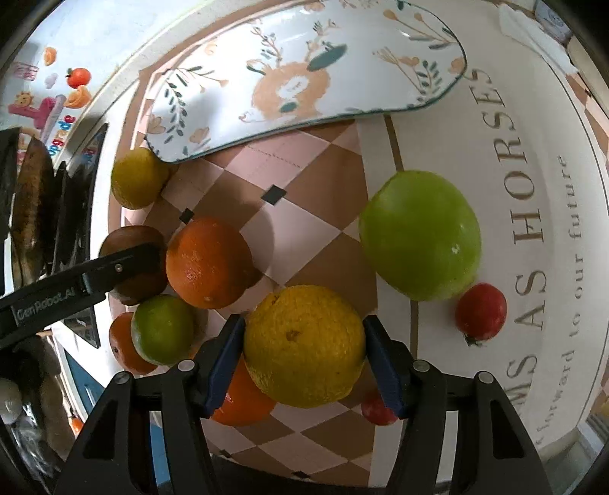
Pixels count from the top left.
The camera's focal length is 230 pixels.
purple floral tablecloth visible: nope
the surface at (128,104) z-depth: 9.6 in
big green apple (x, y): (420,234)
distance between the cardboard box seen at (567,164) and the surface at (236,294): not in frame
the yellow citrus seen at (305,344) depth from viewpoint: 3.2 in
